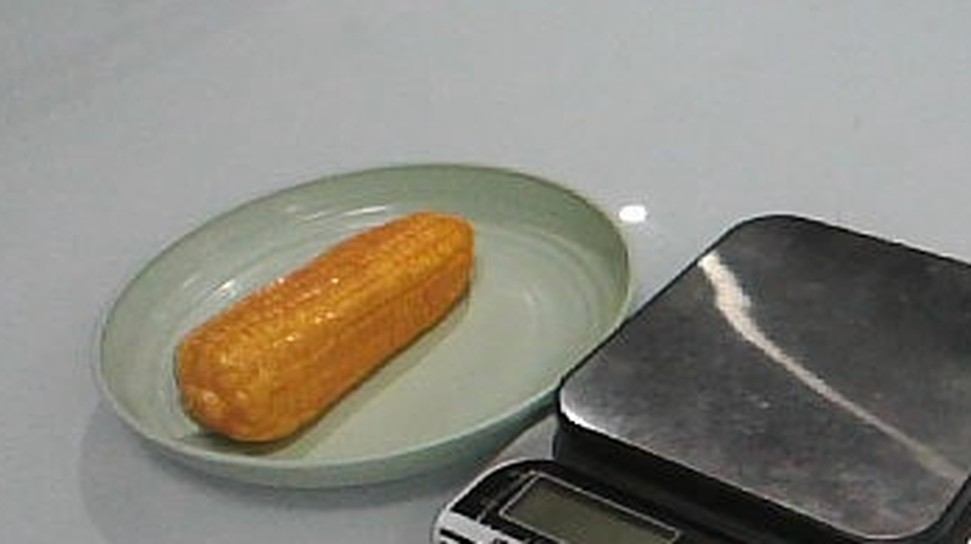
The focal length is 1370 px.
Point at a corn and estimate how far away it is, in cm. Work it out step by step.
Location: (266, 364)
Edges: (298, 268), (364, 378)
Span in the image = √((364 − 298)² + (378 − 268)²) = 128 px
Physical span ≈ 4.6 cm
Distance = focal length × physical span / span in the image = 1370 × 4.6 / 128 = 49.2 cm
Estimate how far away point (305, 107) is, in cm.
71.2
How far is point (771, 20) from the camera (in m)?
0.763
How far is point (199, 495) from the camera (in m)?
0.472
